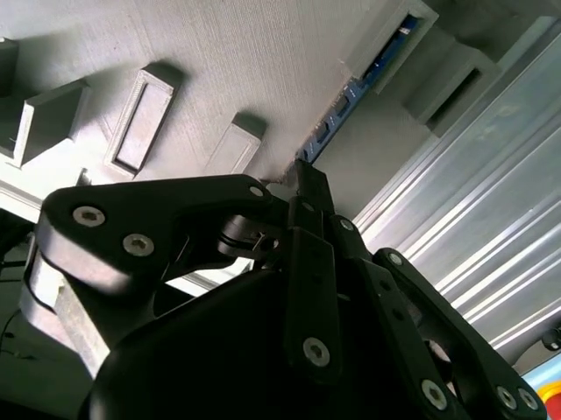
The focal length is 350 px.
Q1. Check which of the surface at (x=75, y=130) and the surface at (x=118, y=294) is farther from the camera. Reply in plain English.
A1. The surface at (x=75, y=130) is the farther one.

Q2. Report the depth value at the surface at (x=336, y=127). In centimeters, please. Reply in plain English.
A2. Approximately 15.0 cm.

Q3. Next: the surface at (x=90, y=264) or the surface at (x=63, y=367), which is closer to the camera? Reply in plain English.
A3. the surface at (x=90, y=264)

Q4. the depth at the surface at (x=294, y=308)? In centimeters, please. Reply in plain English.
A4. About 7.4 cm.

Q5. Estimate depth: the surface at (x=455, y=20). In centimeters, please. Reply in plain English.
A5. 15.0 cm.

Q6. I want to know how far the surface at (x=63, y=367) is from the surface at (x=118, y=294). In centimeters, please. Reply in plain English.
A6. Roughly 195.6 cm.

